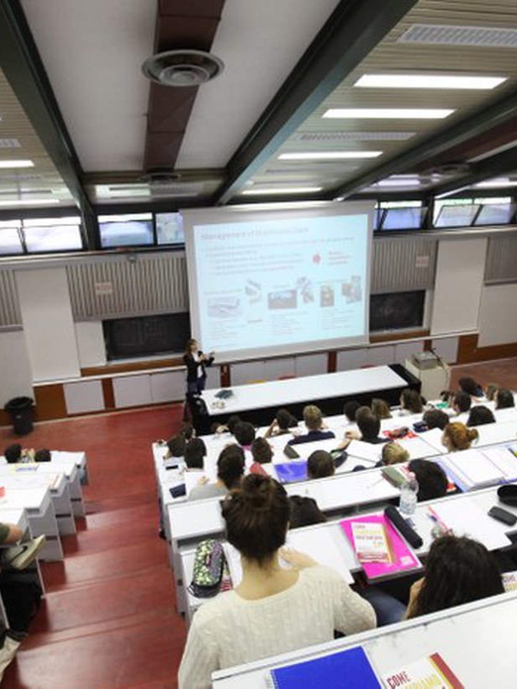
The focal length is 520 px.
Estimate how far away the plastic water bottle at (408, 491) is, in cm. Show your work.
Endpoints: (411, 472), (406, 517)
Actual span ≈ 25.7 cm
Span in pixels = √((411 − 406)² + (517 − 472)²) = 45 px
Distance = focal length × actual span ÷ span in pixels = 520 × 25.7 ÷ 45 = 297.0 cm
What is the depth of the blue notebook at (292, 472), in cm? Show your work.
Endpoints: (273, 474), (307, 470)
Actual span ≈ 29.2 cm
Span in pixels = √((307 − 273)² + (474 − 470)²) = 34 px
Distance = focal length × actual span ÷ span in pixels = 520 × 29.2 ÷ 34 = 446.6 cm
